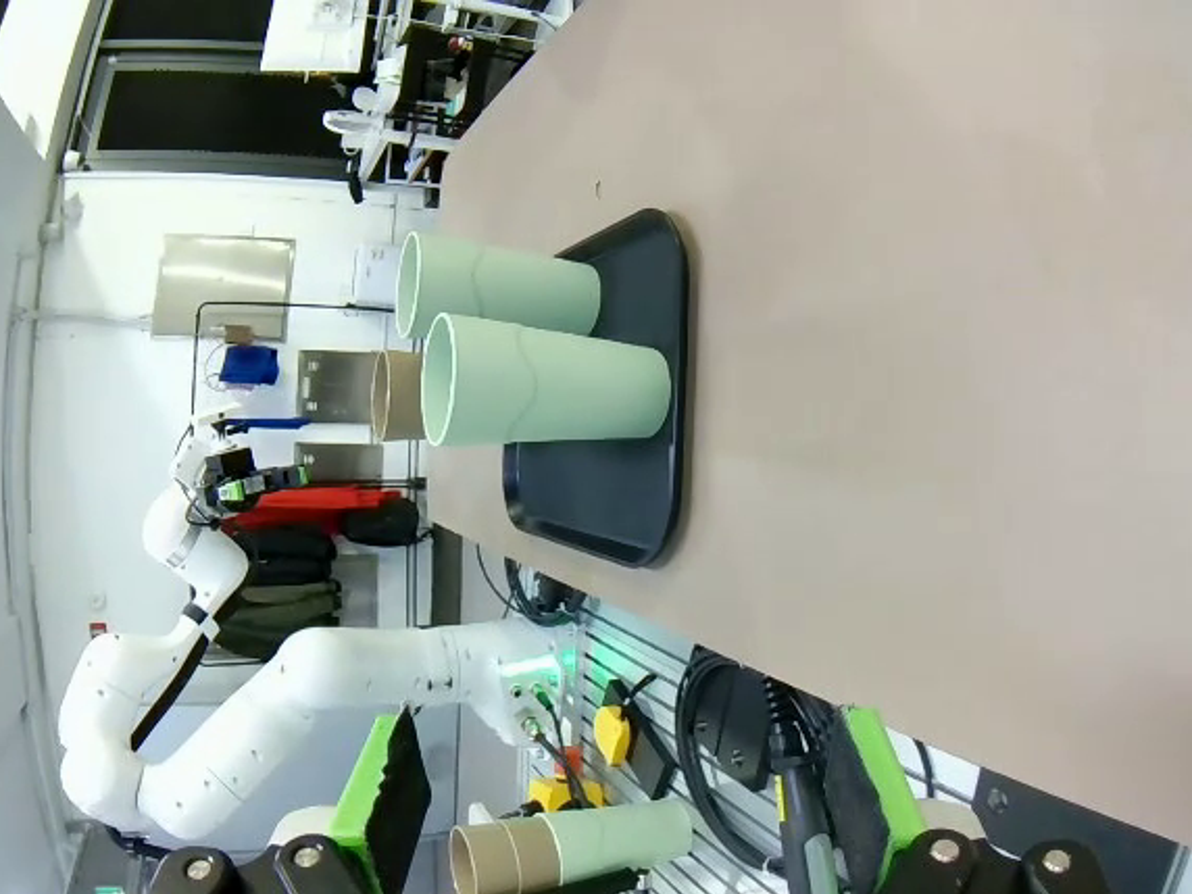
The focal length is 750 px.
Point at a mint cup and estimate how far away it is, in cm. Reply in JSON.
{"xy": [501, 384], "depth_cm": 45.1}
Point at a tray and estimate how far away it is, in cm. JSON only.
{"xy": [601, 499], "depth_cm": 61.4}
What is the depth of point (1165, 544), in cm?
22.0
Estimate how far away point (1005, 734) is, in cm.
28.3
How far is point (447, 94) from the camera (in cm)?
275.9
